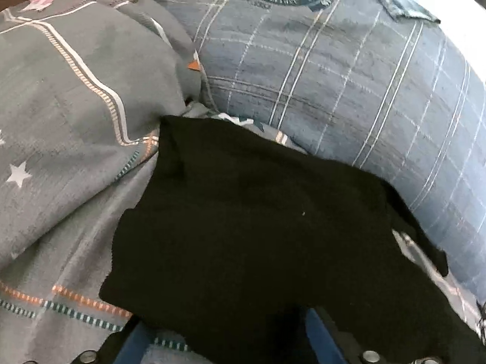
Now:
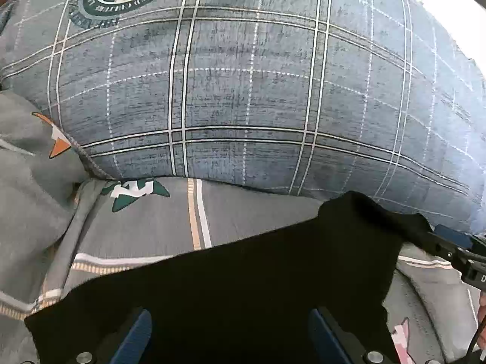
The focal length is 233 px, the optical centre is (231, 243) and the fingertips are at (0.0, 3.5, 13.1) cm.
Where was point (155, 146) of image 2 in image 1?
[265, 98]
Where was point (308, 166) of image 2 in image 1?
[364, 160]
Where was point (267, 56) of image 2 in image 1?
[359, 73]
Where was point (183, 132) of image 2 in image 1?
[288, 97]
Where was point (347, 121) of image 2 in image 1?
[400, 139]
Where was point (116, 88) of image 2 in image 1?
[254, 48]
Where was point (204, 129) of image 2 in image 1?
[304, 102]
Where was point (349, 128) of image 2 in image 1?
[401, 145]
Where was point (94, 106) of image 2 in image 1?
[232, 52]
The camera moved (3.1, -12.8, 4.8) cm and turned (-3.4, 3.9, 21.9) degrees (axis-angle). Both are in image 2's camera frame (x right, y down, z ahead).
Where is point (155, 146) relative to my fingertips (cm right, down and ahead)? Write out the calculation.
Same point in image 1: (265, 98)
Lens distortion: too large to triangulate
Estimated depth ≈ 24.9 cm
Right of the camera ≈ -9.1 cm
Down from the camera ≈ -11.5 cm
From the fingertips = (right, down, depth) − fingertips = (-9.1, -11.5, 24.9) − (0.0, 3.5, 13.1) = (-9.1, -15.0, 11.8) cm
Between the fingers? no
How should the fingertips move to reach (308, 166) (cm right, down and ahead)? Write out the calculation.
Same point in image 1: (364, 160)
Lens distortion: too large to triangulate
Estimated depth ≈ 28.3 cm
Right of the camera ≈ 10.2 cm
Down from the camera ≈ -10.2 cm
From the fingertips = (right, down, depth) − fingertips = (10.2, -10.2, 28.3) − (0.0, 3.5, 13.1) = (10.2, -13.7, 15.2) cm
Between the fingers? no
